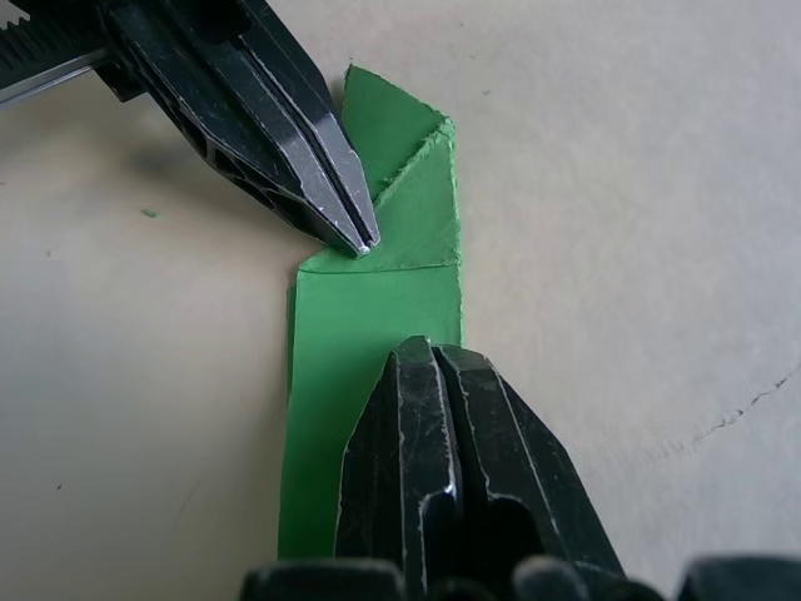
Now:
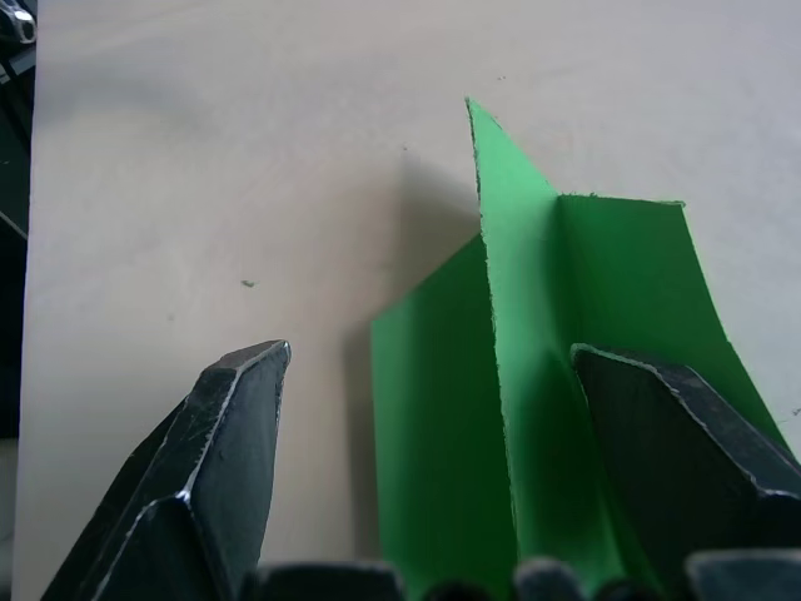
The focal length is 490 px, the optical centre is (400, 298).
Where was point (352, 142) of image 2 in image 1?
hidden
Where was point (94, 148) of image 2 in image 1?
out of view
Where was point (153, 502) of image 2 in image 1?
on the gripper
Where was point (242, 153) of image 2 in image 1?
hidden
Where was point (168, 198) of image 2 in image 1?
hidden
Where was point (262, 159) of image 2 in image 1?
hidden
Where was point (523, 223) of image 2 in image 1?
moved
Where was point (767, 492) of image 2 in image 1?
on the gripper
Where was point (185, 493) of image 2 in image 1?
on the gripper
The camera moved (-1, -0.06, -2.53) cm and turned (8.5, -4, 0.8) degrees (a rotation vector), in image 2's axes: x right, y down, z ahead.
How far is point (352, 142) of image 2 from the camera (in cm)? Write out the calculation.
In image 1: hidden, so can't triangulate
Estimated depth ≈ 18.9 cm
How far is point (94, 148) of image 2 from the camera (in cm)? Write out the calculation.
In image 1: out of view, so can't triangulate
Estimated depth ≈ 20.1 cm
